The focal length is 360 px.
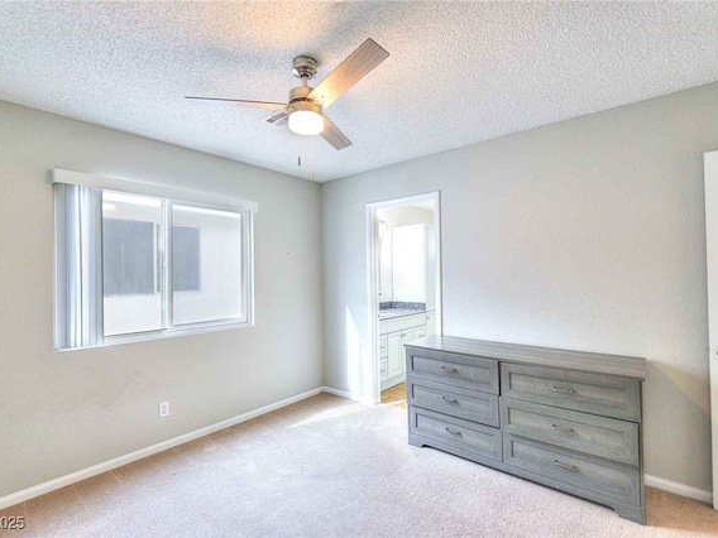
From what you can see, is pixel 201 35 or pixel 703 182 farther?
pixel 703 182

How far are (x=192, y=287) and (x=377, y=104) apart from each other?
2.25 meters

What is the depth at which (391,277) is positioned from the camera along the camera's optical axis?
5467mm

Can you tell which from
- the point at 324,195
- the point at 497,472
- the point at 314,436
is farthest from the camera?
the point at 324,195

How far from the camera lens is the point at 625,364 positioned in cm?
229

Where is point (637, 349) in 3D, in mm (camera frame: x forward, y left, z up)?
(2429, -1857, -534)

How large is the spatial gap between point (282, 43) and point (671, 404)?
310cm

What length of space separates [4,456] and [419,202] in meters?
3.61

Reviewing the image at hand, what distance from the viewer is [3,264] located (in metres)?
2.25

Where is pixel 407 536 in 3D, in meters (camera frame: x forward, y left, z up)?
(1.95, -0.26, -1.43)

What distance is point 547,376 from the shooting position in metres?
2.33

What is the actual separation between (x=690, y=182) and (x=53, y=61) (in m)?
3.69

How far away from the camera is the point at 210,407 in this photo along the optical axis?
3.29 meters

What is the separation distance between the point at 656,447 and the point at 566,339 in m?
0.82

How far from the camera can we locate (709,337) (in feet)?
6.97

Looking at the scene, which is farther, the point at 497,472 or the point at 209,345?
the point at 209,345

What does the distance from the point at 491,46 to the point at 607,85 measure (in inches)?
36.6

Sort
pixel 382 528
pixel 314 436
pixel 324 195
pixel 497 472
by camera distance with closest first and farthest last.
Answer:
pixel 382 528 < pixel 497 472 < pixel 314 436 < pixel 324 195

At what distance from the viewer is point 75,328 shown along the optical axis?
254 cm

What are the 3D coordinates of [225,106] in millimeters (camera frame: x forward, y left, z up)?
(2420, 890, 1084)

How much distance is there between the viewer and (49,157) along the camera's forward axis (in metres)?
2.44

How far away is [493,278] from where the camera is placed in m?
3.07

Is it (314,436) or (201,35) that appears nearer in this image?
(201,35)
